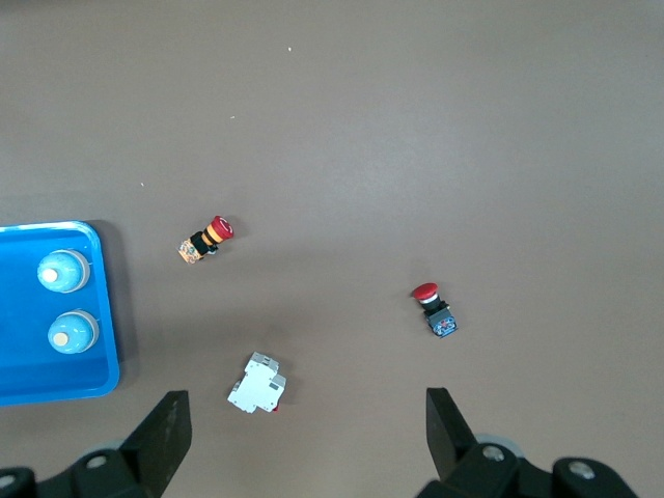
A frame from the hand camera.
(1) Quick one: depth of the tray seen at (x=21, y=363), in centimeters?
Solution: 61.5
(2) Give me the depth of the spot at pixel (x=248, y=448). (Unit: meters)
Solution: 0.642
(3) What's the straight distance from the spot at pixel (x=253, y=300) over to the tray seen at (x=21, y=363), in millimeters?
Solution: 374
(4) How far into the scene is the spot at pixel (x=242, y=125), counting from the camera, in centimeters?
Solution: 58.8
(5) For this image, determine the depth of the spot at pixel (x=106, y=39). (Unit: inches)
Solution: 22.5
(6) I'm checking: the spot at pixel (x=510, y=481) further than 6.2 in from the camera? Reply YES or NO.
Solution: NO.
